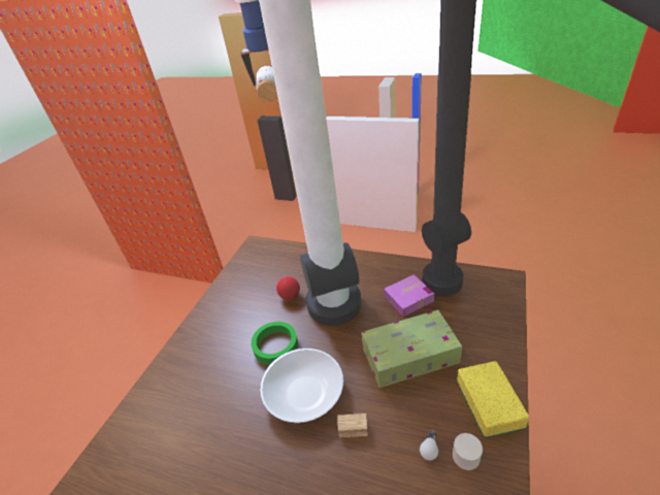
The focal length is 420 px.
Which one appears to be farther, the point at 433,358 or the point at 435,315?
the point at 435,315

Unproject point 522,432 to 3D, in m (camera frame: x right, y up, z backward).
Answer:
(0.324, -0.312, -0.703)

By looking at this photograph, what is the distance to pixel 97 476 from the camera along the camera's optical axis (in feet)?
2.372

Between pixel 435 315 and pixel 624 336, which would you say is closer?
pixel 435 315

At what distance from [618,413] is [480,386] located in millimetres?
1269

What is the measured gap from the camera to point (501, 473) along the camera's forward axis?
656 mm

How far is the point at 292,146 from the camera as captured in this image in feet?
2.351

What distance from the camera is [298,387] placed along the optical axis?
0.813m

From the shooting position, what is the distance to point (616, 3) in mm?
451

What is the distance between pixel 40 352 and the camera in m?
2.170

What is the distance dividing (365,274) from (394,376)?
1.034 feet

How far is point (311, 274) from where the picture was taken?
852mm

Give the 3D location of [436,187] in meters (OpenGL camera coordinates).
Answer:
(0.211, 0.119, -0.822)

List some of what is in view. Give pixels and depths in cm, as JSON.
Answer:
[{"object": "bulb", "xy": [429, 447], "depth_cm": 67.2}, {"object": "box", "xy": [408, 295], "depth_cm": 94.0}, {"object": "sponge", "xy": [492, 400], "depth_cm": 71.0}]

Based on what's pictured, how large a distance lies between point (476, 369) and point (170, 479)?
0.567 m

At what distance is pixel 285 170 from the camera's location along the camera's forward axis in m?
2.896

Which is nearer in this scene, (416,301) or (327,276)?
(327,276)

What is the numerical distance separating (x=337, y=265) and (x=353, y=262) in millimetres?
33
